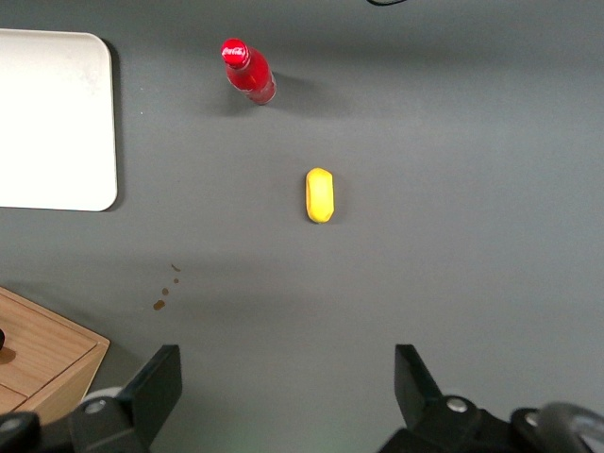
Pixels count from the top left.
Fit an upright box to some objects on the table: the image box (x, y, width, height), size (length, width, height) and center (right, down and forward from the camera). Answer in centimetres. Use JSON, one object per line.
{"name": "red bottle", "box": [221, 39, 55, 66], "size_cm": [4.5, 4.3, 17.7], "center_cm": [-6.0, -18.8, 46.7]}
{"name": "yellow block", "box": [306, 168, 28, 56], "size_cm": [8.2, 4.0, 4.1], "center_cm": [2.8, -4.8, 56.0]}

